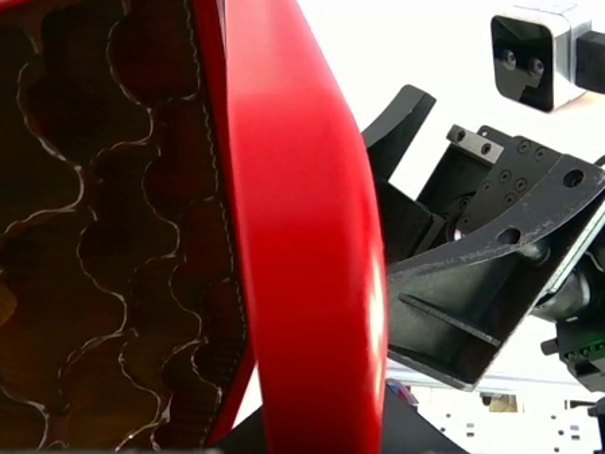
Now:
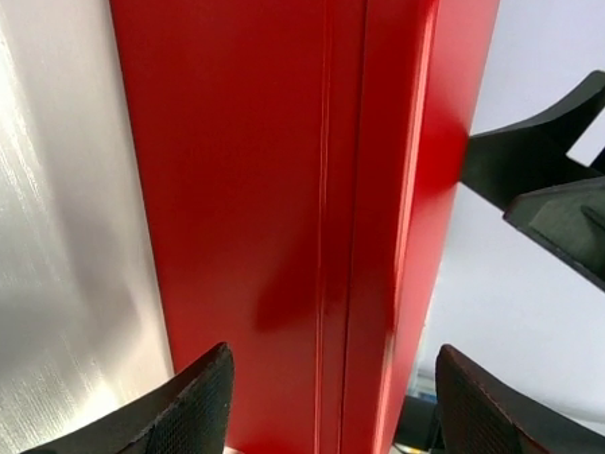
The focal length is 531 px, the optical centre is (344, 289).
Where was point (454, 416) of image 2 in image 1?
on the gripper
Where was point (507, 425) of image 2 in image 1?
on the gripper
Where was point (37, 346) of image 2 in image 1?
out of view
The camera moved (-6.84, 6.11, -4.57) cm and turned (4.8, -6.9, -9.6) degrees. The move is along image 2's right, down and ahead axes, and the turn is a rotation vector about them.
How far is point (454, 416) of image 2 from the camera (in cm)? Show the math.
Same point in image 1: it moves with the camera, so can't triangulate
Estimated depth: about 12.1 cm
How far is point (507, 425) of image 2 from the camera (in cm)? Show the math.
Same point in image 1: it moves with the camera, so can't triangulate
Estimated depth: about 8.8 cm
